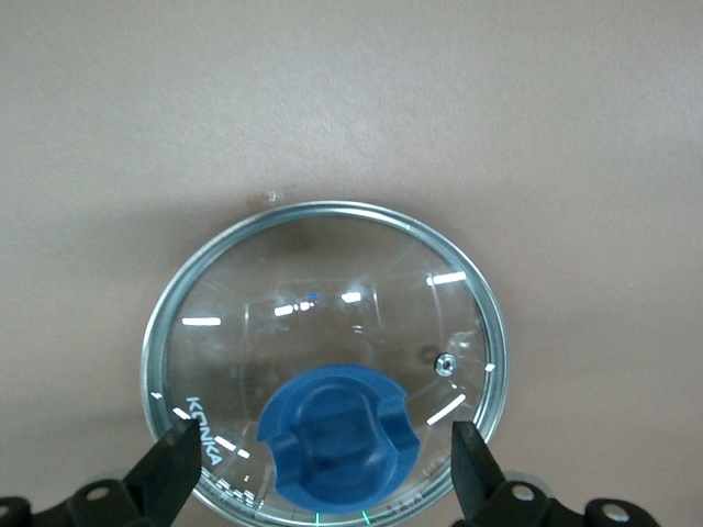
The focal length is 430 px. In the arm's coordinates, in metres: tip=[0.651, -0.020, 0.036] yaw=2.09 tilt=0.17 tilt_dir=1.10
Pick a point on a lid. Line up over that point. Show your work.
Lid: pixel (328, 328)
Going straight down, the gripper lands at: (328, 429)
Offset right in the image ~ 0.003 m
Offset up in the image ~ 0.025 m
Image right, in the arm's axes = (cos(yaw), sin(yaw)) = (cos(2.09), sin(2.09)) = (-0.496, 0.868)
Image up, in the arm's axes = (-sin(yaw), cos(yaw)) = (-0.868, -0.496)
Move = offset right * image right + offset up * image up = 0.003 * (-0.496, 0.868) + 0.025 * (-0.868, -0.496) = (-0.023, -0.010) m
New position = tip + move = (0.651, -0.020) + (-0.023, -0.010) = (0.628, -0.030) m
Distance to move = sqrt((-0.023)**2 + (-0.010)**2) = 0.025 m
Lined up already (within 0.02 m)? 0.025 >= 0.02, so no
